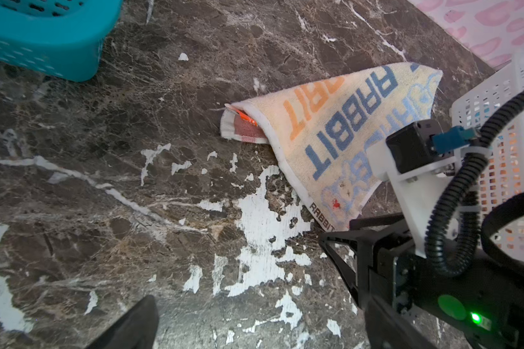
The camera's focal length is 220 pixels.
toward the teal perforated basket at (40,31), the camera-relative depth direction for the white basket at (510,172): closer
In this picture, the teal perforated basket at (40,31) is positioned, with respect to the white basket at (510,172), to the left.
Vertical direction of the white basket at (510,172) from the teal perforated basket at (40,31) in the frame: down
